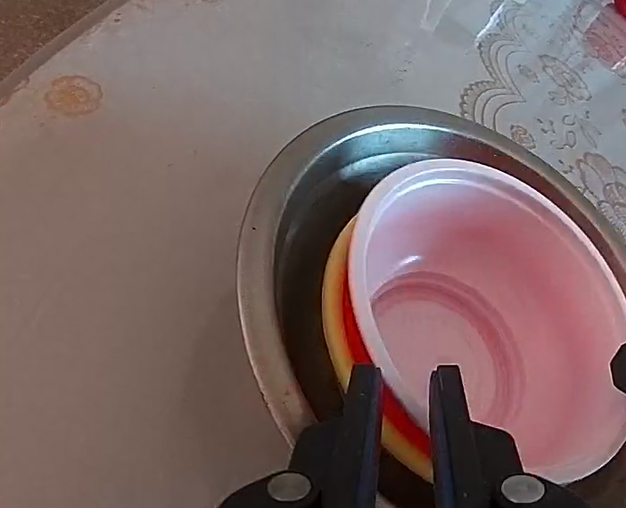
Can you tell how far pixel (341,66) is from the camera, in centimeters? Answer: 29.6 cm
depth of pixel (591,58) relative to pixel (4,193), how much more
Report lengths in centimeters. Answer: 29.5 cm
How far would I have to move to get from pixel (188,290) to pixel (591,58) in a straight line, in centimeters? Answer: 47.9 cm
